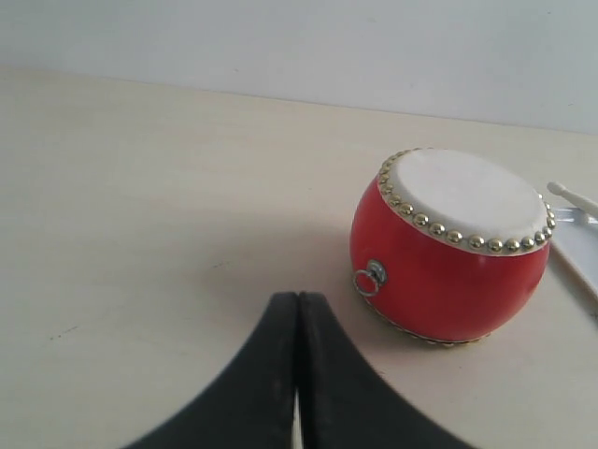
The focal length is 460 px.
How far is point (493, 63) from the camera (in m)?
0.665
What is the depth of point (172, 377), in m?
0.292
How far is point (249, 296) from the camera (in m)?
0.356
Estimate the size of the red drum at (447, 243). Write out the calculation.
True size ≈ 14.3 cm
Endpoints: (405, 330), (489, 161)
Size in the image = √((489 - 405)² + (330 - 161)²) = 189 px
